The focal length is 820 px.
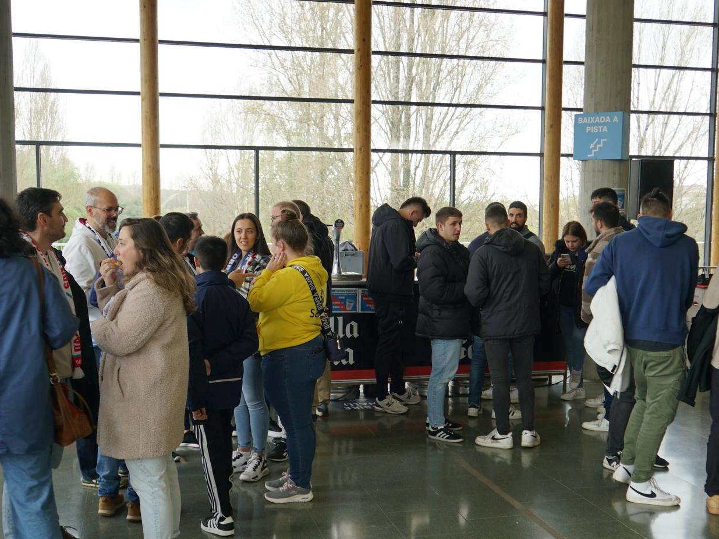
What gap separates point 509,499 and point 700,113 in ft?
36.8

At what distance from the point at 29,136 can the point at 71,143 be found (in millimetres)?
554

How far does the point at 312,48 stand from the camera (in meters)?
12.4

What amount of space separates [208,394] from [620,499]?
2442 mm

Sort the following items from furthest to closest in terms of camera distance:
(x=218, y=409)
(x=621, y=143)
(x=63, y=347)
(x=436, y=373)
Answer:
(x=621, y=143) → (x=436, y=373) → (x=218, y=409) → (x=63, y=347)

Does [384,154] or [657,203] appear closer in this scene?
[657,203]

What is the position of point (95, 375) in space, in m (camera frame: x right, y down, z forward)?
(-1.33, 0.54, 4.19)

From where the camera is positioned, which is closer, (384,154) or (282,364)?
(282,364)

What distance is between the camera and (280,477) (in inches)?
187

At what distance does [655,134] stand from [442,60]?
3.92 metres

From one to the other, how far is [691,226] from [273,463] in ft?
35.6

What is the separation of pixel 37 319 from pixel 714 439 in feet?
11.1

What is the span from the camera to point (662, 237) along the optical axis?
178 inches

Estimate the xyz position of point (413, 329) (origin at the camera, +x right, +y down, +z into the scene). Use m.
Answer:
(0.46, 0.51, 6.98)

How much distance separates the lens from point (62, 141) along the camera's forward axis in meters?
11.7

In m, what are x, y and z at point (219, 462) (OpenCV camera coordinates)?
(-0.69, 0.95, 4.05)

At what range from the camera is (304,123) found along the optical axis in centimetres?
1247

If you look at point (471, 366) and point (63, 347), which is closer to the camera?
point (63, 347)

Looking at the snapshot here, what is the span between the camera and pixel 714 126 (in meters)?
13.9

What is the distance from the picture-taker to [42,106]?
11.7 metres

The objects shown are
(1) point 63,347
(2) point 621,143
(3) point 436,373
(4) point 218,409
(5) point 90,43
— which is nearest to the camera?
(1) point 63,347

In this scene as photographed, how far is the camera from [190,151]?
1213cm

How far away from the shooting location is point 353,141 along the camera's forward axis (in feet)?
41.3
